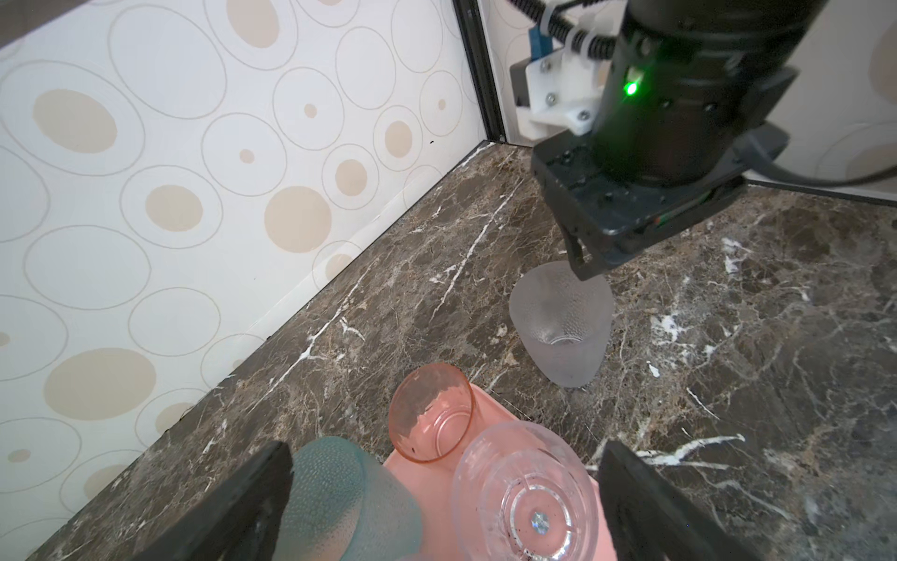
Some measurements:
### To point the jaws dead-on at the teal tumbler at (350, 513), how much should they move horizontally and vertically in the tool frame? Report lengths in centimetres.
left: 5.5, down: 11.2

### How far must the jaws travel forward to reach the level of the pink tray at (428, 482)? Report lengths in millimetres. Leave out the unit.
121

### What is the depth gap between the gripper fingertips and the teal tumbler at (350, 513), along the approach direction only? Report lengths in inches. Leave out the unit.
1.9

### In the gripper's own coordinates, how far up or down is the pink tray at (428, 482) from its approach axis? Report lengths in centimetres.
down: 19.8

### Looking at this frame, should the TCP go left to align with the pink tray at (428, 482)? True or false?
True

